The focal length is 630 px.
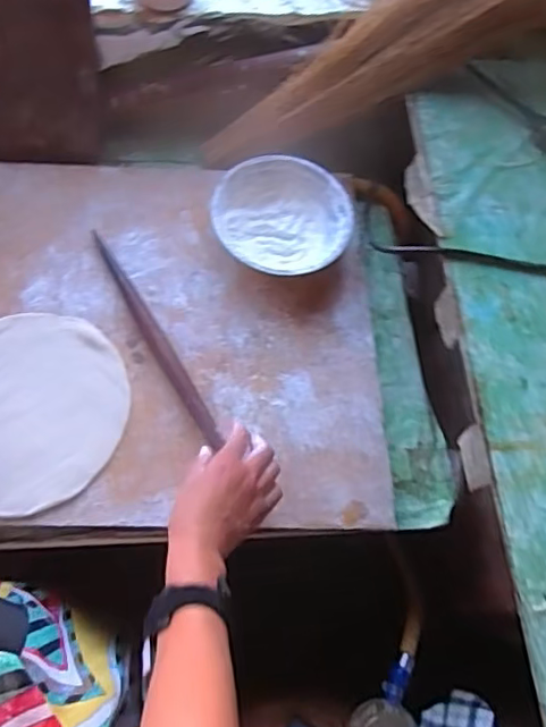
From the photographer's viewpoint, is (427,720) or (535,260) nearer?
(535,260)

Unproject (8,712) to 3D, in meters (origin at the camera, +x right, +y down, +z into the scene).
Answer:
(-0.131, 0.168, 0.332)

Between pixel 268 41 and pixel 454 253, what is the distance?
376 mm

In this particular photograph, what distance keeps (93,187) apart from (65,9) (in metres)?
0.22

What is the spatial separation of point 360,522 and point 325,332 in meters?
0.21

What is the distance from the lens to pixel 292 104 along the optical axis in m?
0.79

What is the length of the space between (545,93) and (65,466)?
72.8 centimetres

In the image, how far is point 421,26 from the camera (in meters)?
0.71

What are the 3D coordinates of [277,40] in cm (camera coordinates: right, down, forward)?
(0.8, -43.1, 79.1)

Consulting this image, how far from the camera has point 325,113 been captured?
31.37 inches

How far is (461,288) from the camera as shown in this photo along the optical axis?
0.70m

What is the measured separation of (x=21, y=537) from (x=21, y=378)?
6.39 inches

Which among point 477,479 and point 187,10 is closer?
point 477,479

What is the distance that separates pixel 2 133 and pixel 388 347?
22.57 inches

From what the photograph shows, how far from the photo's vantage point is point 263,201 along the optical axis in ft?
2.61

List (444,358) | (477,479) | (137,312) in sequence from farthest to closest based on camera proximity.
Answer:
(444,358) > (137,312) > (477,479)

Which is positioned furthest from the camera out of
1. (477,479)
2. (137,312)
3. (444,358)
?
(444,358)

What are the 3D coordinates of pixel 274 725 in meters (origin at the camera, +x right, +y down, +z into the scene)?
(-0.005, 0.410, 0.826)

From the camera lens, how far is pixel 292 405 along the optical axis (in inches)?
28.94

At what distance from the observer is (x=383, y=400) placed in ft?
2.50

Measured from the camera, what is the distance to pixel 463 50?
2.398ft

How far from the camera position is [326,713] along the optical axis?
82.2cm
